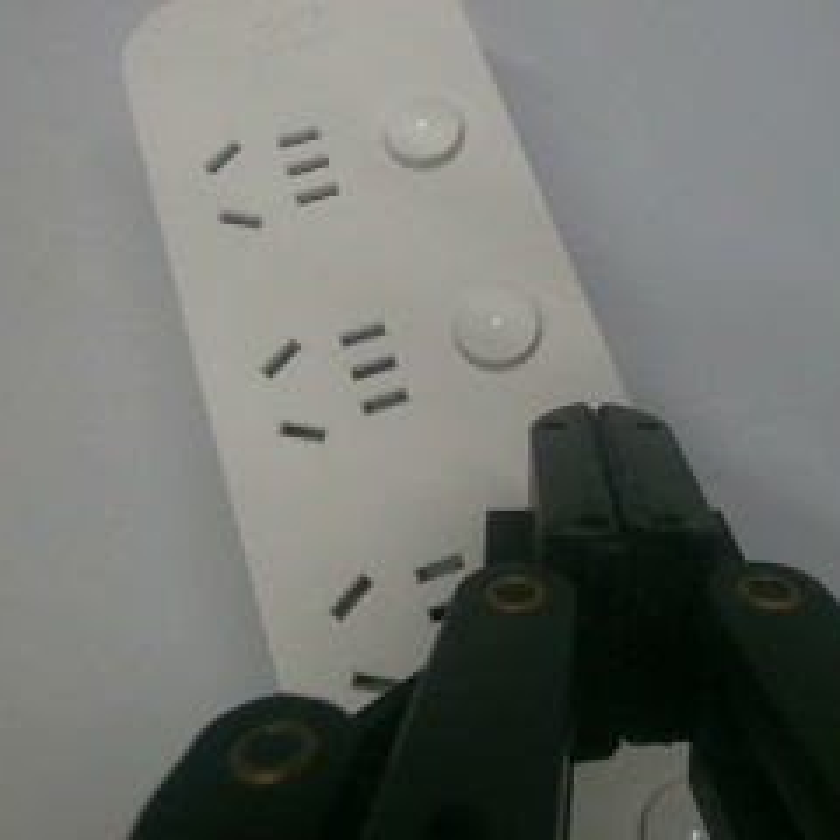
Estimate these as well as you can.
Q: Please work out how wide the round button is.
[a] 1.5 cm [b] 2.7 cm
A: [a] 1.5 cm
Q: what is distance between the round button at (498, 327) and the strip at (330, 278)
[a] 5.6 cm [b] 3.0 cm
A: [b] 3.0 cm
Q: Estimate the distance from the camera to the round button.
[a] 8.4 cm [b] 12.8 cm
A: [b] 12.8 cm
